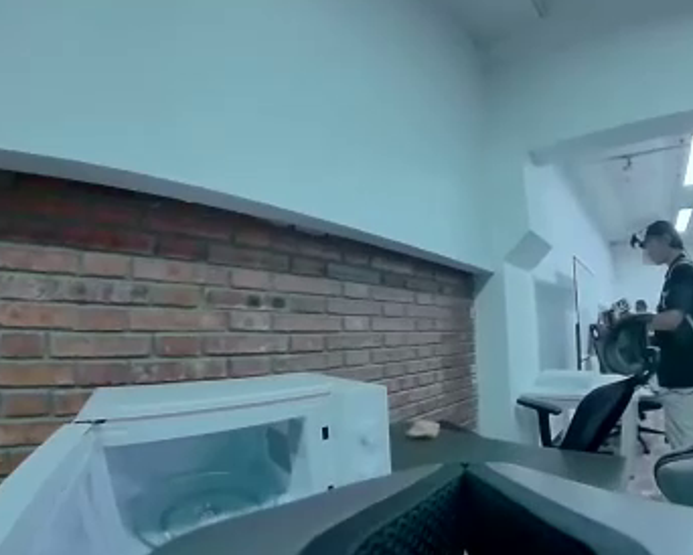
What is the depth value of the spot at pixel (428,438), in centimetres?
About 85.9 centimetres.
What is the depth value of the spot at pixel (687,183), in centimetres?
About 203.6 centimetres.
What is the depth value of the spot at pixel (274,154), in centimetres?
About 81.7 centimetres.
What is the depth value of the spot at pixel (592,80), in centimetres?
About 116.6 centimetres.
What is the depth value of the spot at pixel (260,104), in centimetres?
About 80.3 centimetres.
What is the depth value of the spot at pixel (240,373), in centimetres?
About 81.4 centimetres.
